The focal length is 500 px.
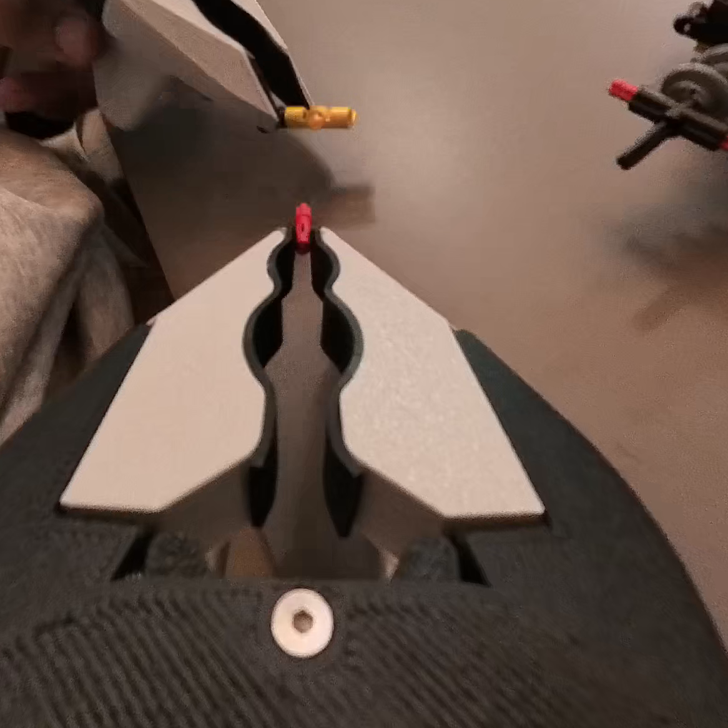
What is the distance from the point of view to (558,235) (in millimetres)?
169

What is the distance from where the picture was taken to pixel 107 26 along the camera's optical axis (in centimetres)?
13.6

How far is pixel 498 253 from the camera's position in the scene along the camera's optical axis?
0.562 ft

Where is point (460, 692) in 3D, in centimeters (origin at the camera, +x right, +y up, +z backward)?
(0.8, -2.9, -5.3)

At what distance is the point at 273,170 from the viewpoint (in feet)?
0.666

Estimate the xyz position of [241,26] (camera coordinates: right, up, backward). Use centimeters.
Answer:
(-4.6, 12.9, -16.9)

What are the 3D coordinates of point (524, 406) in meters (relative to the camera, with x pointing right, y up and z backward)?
(0.024, -0.005, -0.085)

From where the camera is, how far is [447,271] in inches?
6.82

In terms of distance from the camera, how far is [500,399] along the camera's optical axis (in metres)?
0.085

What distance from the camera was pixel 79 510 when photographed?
65mm

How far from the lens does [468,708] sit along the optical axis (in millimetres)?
52

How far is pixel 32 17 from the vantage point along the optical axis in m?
0.148

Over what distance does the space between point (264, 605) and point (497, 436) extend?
0.134ft

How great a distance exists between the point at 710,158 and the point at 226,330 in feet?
0.544
